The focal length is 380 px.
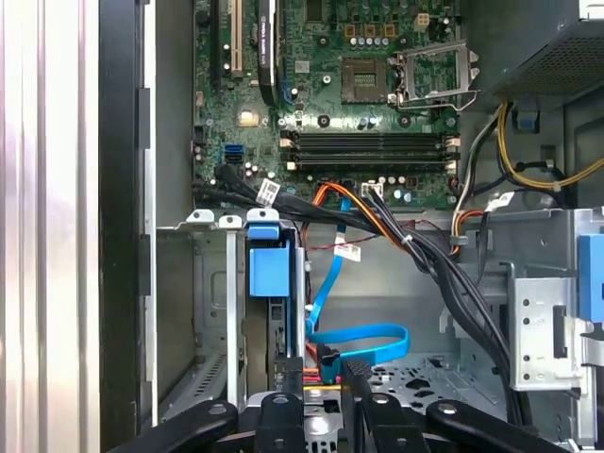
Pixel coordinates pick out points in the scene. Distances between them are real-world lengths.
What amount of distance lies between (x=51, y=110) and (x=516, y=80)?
0.42 metres

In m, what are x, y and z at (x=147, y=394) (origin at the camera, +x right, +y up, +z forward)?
(-0.080, -0.085, 0.193)

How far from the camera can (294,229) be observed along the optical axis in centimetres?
21.6

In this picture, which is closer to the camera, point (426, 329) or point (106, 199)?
point (106, 199)

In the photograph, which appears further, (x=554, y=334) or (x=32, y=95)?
(x=32, y=95)

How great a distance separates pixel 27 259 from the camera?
0.36 m

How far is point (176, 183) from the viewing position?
284mm

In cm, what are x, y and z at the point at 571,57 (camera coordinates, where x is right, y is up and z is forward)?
(18.2, 11.8, 24.9)

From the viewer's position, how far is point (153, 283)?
19.4 cm

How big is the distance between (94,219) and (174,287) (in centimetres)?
13.3

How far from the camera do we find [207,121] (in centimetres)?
34.4

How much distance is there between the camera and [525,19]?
0.25 meters

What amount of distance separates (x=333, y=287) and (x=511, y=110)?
0.24 metres

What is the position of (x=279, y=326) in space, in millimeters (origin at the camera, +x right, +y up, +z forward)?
(-11, -52, 209)

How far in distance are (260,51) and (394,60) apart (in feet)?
0.45

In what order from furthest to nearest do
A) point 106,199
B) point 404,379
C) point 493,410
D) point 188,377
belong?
point 404,379 → point 188,377 → point 493,410 → point 106,199

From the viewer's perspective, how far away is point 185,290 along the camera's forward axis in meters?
0.33

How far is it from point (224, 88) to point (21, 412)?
1.212ft

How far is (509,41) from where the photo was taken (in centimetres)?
27.4

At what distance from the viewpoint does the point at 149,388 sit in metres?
0.19

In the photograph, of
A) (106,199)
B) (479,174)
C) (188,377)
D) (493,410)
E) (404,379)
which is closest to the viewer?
(106,199)

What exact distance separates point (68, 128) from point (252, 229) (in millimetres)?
279

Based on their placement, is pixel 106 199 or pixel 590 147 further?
pixel 590 147
